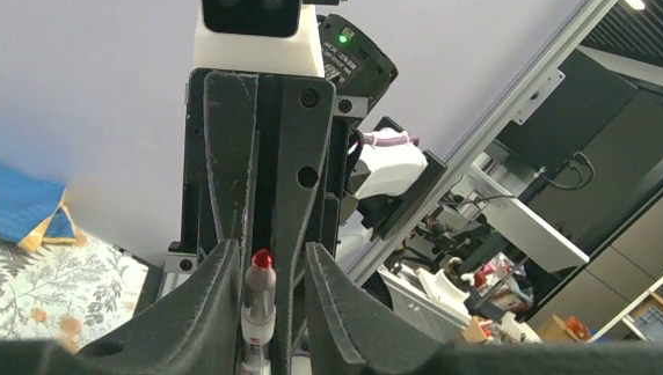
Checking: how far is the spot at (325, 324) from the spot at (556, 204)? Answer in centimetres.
525.7 centimetres
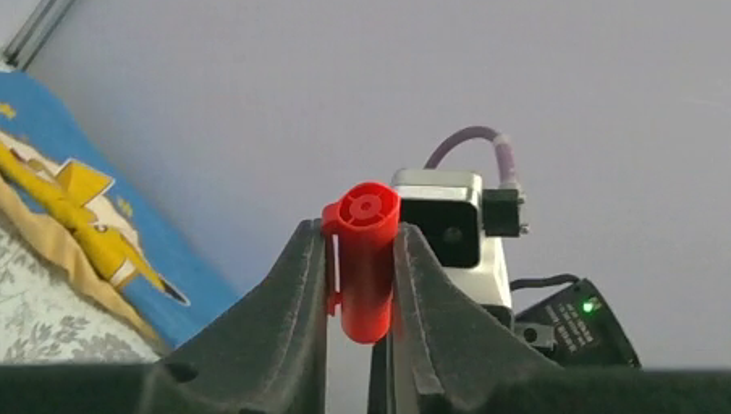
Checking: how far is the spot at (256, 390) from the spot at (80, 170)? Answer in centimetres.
85.3 centimetres
